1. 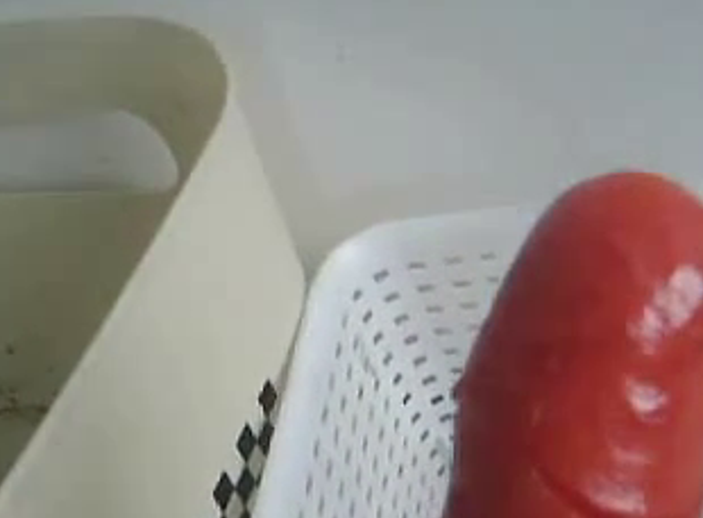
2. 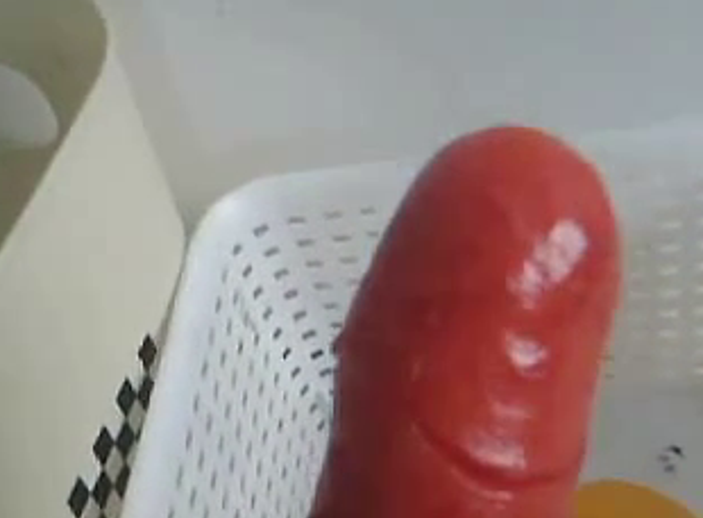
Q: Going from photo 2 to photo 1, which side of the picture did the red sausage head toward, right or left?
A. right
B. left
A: A
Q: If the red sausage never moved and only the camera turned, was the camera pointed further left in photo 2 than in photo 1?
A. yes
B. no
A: B
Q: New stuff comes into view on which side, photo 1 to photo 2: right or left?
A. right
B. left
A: A
